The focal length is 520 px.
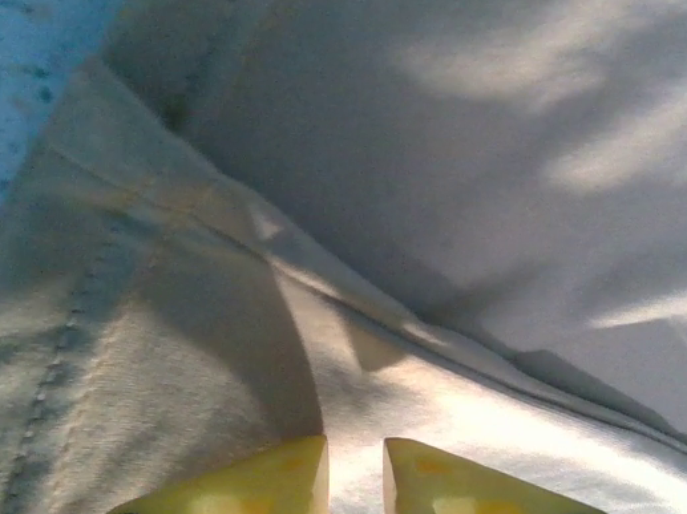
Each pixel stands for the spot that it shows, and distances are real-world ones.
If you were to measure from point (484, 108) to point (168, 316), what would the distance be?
0.197 feet

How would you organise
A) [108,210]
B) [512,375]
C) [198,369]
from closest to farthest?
[108,210], [198,369], [512,375]

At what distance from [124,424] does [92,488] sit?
12mm

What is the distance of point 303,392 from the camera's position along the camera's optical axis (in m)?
0.095

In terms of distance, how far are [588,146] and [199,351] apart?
0.252 ft

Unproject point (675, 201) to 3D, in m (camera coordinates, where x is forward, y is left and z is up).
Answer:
(0.105, -0.068, 0.011)

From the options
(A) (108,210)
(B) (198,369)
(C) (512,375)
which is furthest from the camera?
(C) (512,375)

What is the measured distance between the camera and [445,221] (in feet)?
0.297

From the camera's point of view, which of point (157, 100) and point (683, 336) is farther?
point (683, 336)

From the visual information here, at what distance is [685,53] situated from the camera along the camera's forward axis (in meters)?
0.092

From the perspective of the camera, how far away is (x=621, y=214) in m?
0.102

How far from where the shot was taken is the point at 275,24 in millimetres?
70

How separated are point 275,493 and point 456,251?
51 millimetres

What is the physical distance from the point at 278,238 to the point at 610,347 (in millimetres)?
85

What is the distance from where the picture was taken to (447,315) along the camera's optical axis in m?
0.099

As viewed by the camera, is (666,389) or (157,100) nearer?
(157,100)

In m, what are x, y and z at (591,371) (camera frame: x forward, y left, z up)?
(0.118, -0.058, -0.027)

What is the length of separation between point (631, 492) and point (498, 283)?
0.307ft

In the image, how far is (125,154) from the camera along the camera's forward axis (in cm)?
6.3

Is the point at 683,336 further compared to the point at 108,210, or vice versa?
the point at 683,336

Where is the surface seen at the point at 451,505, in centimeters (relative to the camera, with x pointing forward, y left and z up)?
(6.8, -1.5, -3.3)

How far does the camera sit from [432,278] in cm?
9.4

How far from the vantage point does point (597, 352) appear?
0.116 meters
